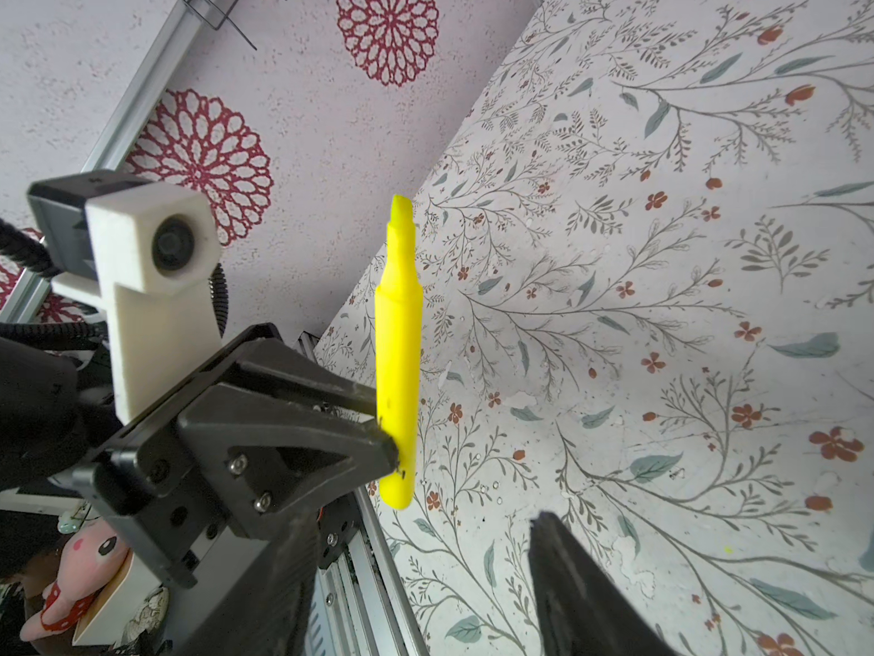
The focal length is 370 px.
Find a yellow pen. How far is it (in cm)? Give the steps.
Location: (400, 293)
Edges: (376, 351), (420, 353)
Apparent span = √((420 - 376)² + (353 - 351)²) = 44 px
True span ≈ 1.4 cm
Depth = focal length × true span / apparent span = 370 × 1.4 / 44 = 11.8 cm
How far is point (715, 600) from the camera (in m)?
0.193
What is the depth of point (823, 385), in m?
0.198
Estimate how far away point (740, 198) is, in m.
0.266
